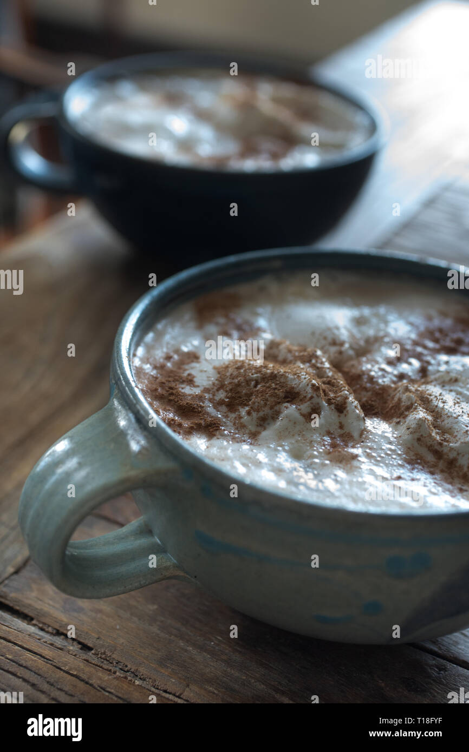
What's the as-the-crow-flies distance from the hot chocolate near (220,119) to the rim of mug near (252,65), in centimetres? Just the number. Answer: 5.6
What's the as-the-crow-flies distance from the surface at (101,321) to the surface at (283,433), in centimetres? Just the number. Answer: 13.7
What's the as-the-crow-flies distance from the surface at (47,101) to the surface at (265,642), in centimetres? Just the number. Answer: 24.7
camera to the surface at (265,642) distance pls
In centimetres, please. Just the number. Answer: 27.0
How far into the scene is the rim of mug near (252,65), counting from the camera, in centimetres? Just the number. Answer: 49.1
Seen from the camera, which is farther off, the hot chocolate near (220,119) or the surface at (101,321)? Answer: hot chocolate near (220,119)
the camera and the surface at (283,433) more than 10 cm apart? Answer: yes
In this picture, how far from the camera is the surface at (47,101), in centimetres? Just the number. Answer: 43.3
